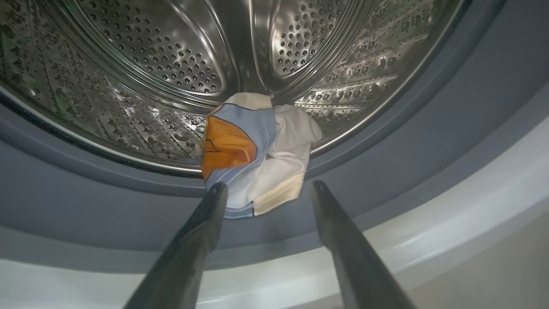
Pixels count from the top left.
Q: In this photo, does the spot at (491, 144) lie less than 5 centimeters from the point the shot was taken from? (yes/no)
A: no
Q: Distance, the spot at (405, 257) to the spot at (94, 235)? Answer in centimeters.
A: 21.1 centimeters
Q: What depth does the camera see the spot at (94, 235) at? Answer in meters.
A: 0.118 meters
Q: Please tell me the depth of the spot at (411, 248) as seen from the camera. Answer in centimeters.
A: 15.3 centimeters
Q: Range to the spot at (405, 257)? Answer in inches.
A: 6.3 inches
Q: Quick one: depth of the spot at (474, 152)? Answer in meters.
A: 0.109 meters
